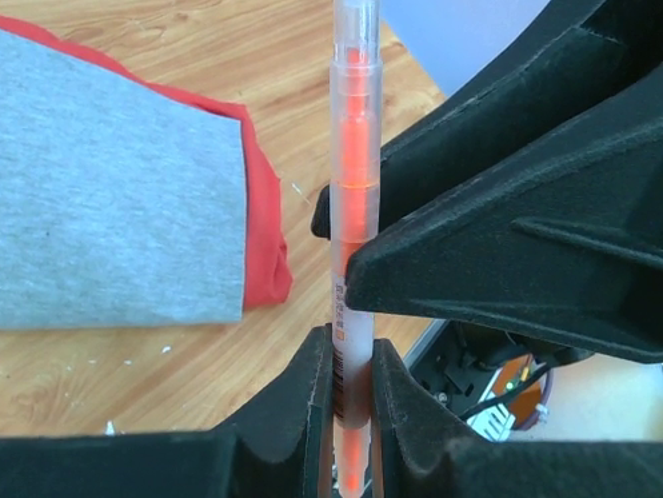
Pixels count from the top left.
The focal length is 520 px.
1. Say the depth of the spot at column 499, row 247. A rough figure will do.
About 4in.
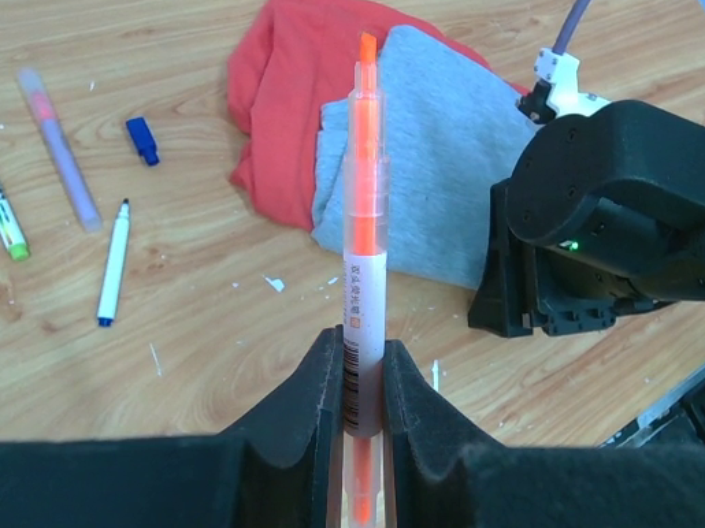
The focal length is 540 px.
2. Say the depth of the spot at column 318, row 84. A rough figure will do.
About 16in.
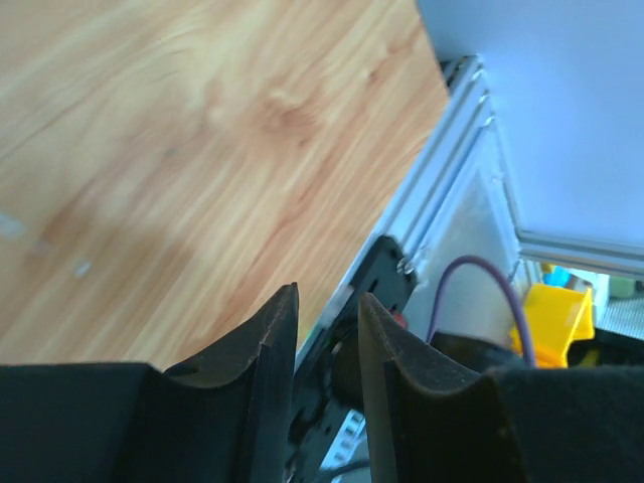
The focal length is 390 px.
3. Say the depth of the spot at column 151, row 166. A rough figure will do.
About 7in.
